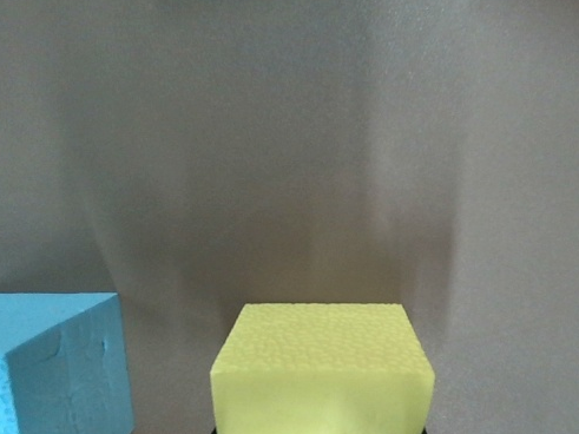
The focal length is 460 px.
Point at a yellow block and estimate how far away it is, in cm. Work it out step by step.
Pixel: (322, 385)
Opposite edges: (217, 428), (422, 428)
Span in pixels = 422 - 217 = 205 px
Actual span ≈ 5.7 cm
Distance from the camera = focal length × actual span / span in pixels = 460 × 5.7 / 205 = 12.8 cm
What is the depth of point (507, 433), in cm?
19.1
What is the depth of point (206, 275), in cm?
17.6
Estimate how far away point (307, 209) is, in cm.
17.0
